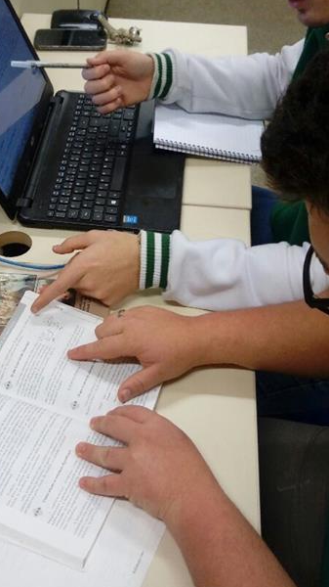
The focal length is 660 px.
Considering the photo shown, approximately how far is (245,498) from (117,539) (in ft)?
0.48

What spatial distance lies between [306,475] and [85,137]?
0.66m

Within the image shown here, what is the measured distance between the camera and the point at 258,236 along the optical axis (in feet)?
4.24

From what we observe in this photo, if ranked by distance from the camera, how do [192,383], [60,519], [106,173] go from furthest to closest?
[106,173] > [192,383] > [60,519]

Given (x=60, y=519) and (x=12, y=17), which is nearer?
(x=60, y=519)

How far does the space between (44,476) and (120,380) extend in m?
0.16

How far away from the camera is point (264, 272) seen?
3.05 ft

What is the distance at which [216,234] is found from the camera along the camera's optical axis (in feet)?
3.33

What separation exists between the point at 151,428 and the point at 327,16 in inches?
30.5

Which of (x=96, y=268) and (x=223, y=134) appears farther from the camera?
(x=223, y=134)

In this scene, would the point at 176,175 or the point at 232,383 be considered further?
the point at 176,175

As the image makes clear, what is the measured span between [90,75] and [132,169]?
8.0 inches

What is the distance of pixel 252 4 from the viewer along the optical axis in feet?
9.80

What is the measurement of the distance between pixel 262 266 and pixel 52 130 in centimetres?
47

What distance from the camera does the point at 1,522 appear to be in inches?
26.9

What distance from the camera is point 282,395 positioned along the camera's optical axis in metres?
1.09

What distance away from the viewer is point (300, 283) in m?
0.94

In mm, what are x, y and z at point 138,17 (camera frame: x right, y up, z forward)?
(-117, 1225, 2864)

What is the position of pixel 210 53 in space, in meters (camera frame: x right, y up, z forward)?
(0.10, 0.50, 1.36)

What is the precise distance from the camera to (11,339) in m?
0.84

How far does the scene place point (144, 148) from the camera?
114 centimetres

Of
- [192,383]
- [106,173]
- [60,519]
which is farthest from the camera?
[106,173]

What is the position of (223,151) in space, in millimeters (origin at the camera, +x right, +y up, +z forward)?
(101, 246, 1133)
